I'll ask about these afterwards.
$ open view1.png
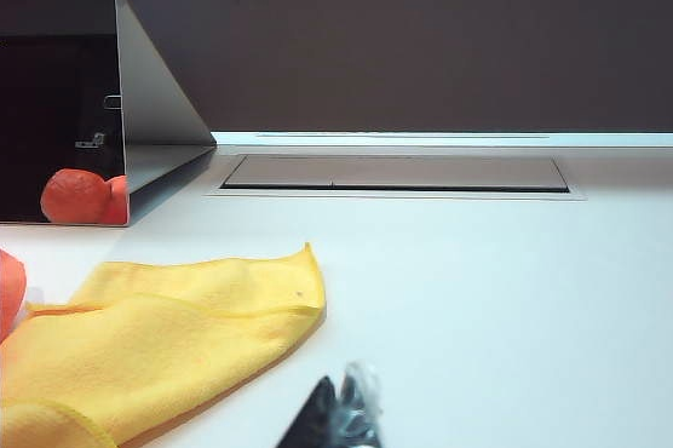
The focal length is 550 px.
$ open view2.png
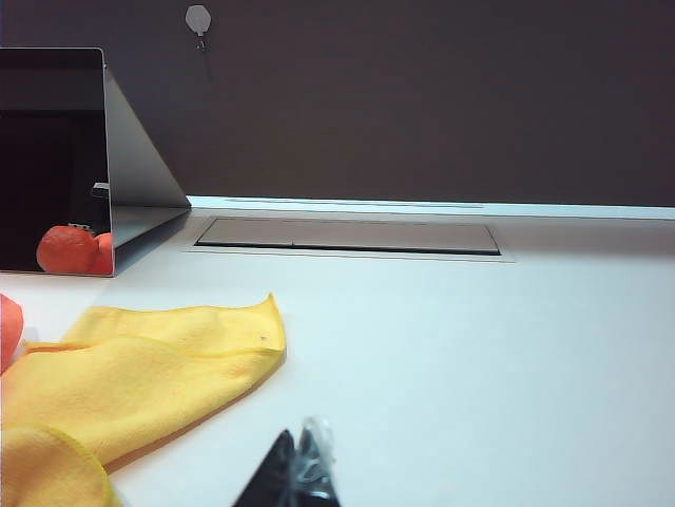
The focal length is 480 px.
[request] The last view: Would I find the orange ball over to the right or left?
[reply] Left.
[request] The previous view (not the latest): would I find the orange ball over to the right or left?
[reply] Left.
